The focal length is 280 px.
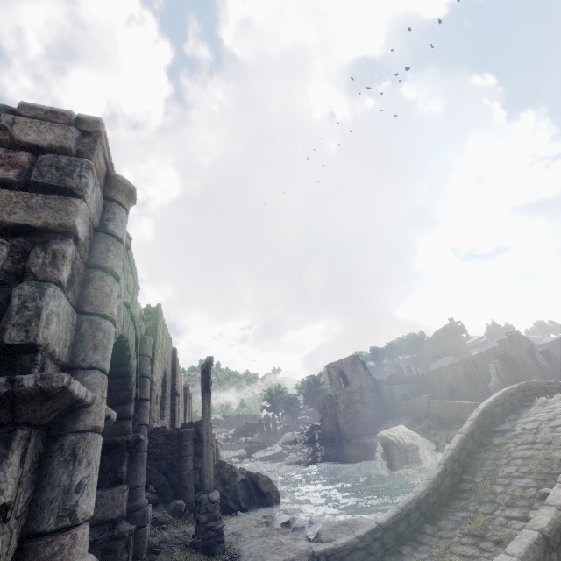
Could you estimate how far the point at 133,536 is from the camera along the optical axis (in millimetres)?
6105

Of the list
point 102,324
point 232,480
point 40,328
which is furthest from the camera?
point 232,480

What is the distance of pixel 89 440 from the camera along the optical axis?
2812 millimetres

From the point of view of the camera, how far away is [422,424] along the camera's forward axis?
33.7 meters

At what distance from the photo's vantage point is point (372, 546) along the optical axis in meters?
7.17

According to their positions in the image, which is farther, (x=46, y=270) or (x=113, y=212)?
(x=113, y=212)

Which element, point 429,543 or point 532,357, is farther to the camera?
point 532,357

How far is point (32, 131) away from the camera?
3.59 meters

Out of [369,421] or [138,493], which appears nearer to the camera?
[138,493]

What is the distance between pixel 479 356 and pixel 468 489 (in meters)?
37.3

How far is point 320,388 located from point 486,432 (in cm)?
7336

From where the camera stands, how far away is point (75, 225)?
3133mm

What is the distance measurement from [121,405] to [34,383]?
5667 millimetres

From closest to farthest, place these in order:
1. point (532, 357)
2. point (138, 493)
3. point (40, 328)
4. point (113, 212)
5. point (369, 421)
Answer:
point (40, 328) → point (113, 212) → point (138, 493) → point (532, 357) → point (369, 421)

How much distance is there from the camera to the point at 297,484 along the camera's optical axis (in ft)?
84.3

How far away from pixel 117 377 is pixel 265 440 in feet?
230

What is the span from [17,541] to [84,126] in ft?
15.2

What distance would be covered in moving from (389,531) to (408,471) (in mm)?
20346

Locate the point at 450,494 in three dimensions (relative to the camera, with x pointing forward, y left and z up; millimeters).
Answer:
(8336, -5041, -6369)

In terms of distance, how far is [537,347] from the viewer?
131ft

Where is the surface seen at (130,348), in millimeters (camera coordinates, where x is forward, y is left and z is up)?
(6566, 3519, -1590)

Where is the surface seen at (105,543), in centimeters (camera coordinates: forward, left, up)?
(564, 352, -530)

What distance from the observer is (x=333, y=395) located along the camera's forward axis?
4634cm
